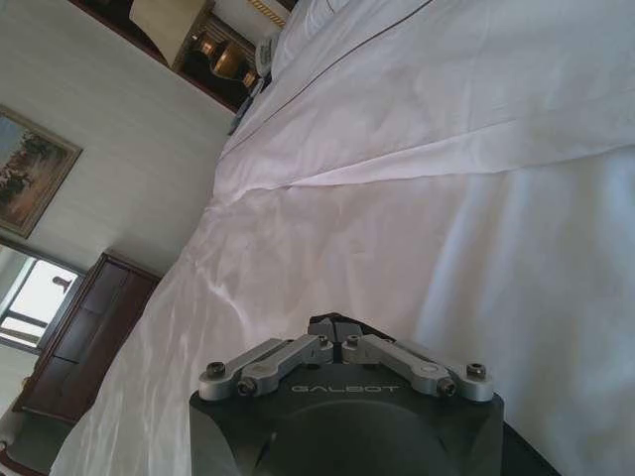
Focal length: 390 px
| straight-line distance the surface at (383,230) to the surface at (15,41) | 358 centimetres. |
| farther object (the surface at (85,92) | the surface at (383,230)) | The surface at (85,92). |
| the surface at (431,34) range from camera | 37 centimetres. |
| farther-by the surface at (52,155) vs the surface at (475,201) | 260 centimetres. |
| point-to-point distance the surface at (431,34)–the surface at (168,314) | 95 centimetres. |
